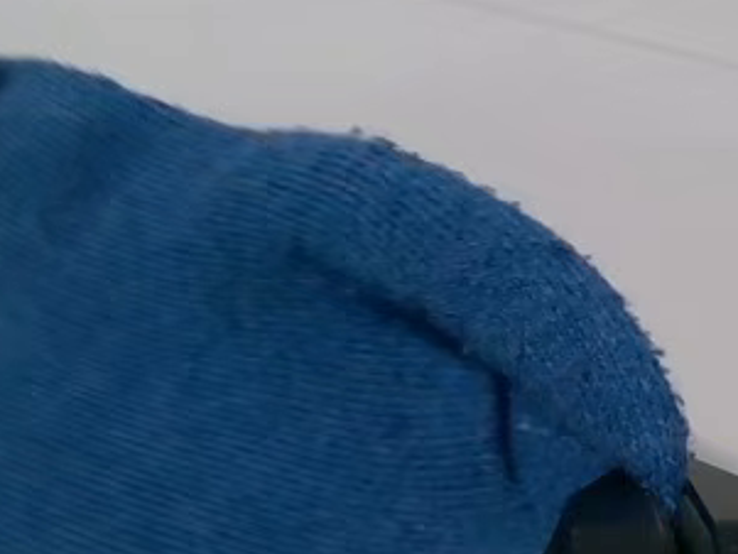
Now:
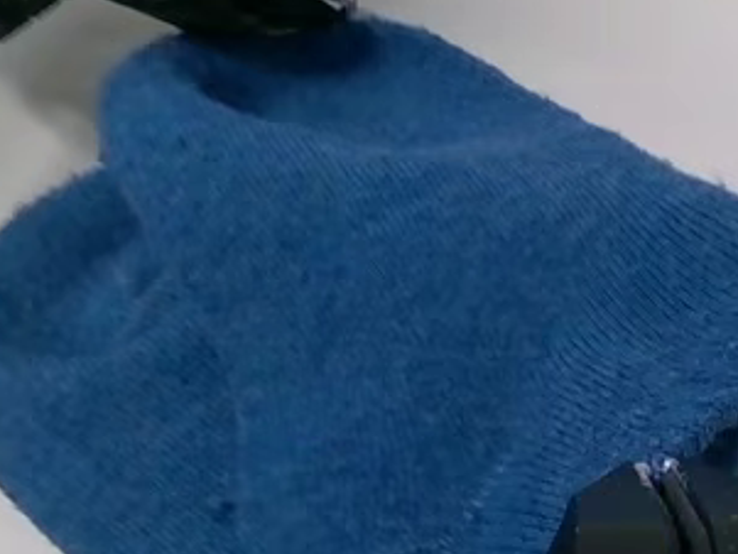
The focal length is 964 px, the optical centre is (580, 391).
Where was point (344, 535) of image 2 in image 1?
moved
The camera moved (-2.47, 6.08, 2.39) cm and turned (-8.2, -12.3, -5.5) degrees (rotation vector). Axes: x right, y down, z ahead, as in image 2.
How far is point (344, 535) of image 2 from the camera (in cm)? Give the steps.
Match in image 1: it moved, so can't triangulate
Depth ≈ 11.7 cm
